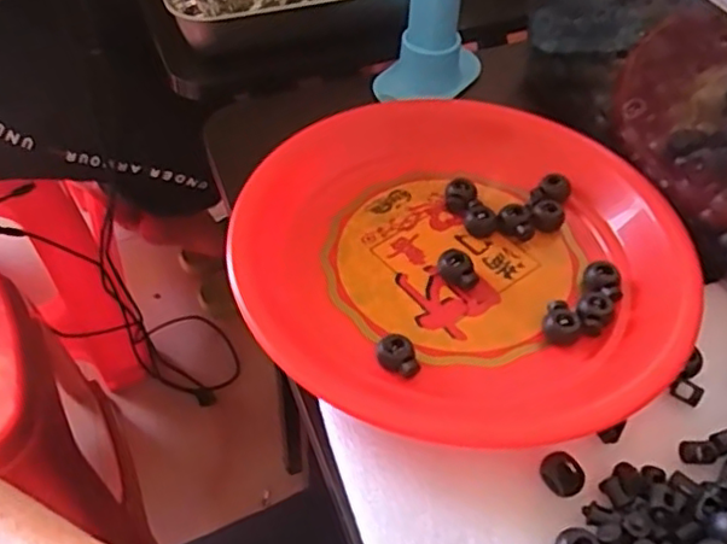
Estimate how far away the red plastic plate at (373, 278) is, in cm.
38.6
